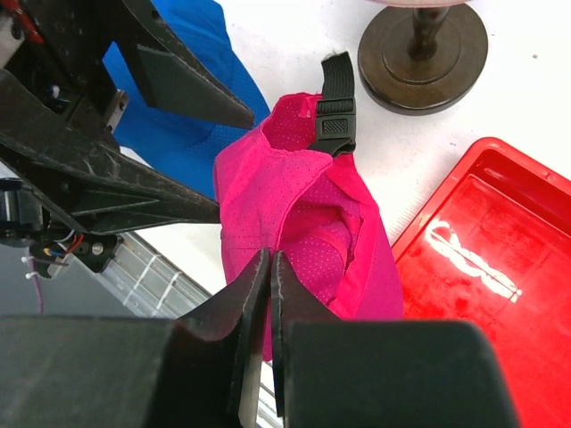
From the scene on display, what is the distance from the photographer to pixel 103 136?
20.6 cm

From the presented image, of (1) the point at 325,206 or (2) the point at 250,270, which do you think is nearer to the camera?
(2) the point at 250,270

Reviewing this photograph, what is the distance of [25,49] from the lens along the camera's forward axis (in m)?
0.159

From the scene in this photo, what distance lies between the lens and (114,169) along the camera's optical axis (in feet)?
0.528

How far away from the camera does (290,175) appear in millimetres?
163

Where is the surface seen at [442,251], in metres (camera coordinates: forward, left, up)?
(0.419, -0.189, -0.038)

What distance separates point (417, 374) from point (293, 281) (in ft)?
0.248

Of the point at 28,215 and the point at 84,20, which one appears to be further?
the point at 28,215

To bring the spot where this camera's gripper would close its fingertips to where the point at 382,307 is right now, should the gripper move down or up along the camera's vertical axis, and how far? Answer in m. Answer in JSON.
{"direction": "down", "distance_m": 0.035}

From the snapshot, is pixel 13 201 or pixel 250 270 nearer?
pixel 250 270

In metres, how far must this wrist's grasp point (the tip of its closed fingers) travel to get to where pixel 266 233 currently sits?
0.011

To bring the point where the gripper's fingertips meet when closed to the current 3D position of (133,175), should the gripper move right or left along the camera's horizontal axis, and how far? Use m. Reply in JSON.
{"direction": "left", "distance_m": 0.067}

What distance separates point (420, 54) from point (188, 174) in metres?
0.316

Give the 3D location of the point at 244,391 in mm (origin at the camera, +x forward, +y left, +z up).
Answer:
(62, 7, -31)

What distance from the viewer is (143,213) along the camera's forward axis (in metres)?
0.200

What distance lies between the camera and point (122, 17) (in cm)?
18.1

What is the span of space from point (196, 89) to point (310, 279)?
0.442 feet

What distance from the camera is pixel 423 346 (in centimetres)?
3.3

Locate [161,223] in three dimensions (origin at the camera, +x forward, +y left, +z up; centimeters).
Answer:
(20.0, 7.1, -0.2)

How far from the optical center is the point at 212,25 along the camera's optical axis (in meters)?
0.354

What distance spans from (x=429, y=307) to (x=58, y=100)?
0.410 metres

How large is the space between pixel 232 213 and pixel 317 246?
0.046 metres

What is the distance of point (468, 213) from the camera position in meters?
0.417

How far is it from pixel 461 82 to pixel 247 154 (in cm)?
34.5

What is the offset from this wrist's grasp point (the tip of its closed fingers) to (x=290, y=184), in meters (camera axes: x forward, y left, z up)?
(0.009, -0.008, 0.032)

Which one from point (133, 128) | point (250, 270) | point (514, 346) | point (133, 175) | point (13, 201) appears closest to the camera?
point (250, 270)

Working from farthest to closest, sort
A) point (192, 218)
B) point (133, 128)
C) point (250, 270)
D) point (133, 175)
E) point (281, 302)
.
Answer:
point (133, 128), point (192, 218), point (133, 175), point (250, 270), point (281, 302)
